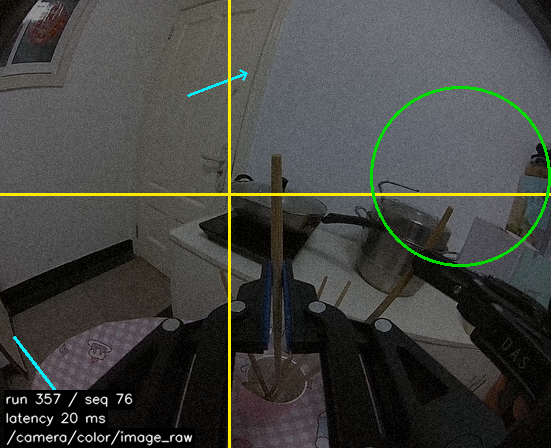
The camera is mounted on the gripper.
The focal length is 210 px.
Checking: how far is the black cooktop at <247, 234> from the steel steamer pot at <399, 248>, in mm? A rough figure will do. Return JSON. {"result_mm": 415}
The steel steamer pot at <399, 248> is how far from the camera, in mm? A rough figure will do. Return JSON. {"result_mm": 479}
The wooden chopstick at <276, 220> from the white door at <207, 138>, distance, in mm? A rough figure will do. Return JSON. {"result_mm": 1061}
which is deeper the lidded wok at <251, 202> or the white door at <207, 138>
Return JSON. {"result": "white door"}
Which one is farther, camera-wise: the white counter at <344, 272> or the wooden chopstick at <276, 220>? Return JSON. {"result": "white counter"}
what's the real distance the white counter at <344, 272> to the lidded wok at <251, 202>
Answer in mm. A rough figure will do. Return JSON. {"result_mm": 340}
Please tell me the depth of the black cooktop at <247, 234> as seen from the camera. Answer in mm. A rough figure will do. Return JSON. {"result_mm": 597}
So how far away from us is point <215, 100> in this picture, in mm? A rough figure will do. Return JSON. {"result_mm": 960}
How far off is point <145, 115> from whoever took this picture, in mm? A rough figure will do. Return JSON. {"result_mm": 1163}
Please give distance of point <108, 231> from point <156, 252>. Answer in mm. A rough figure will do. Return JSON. {"result_mm": 437}
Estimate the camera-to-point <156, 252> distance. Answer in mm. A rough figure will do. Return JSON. {"result_mm": 1384}
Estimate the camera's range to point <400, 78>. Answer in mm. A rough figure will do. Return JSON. {"result_mm": 642}
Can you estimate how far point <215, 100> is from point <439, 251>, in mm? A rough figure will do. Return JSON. {"result_mm": 1139}
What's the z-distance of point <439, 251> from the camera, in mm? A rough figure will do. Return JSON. {"result_mm": 436}
